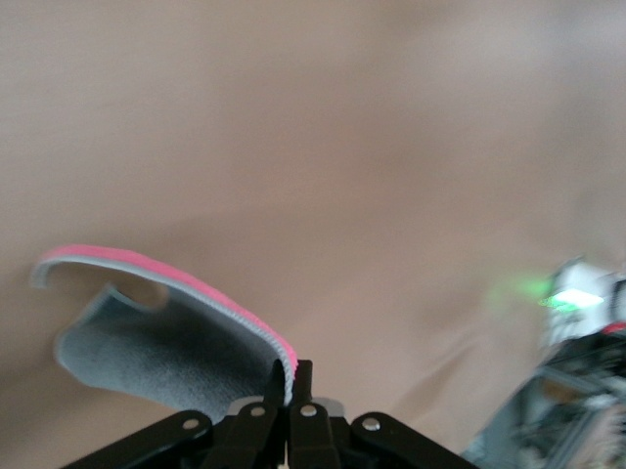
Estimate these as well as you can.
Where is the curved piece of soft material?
It is held between the black gripper's fingers.
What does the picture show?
A black gripper holds a curved, pink-edged grey piece of soft material above a blurry beige surface, with a green light glowing on some equipment at the right.
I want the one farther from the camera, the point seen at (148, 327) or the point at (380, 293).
point at (380, 293)
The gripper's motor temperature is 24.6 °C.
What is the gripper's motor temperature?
24.6 °C
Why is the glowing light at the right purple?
The glowing light at the right is green, not purple.
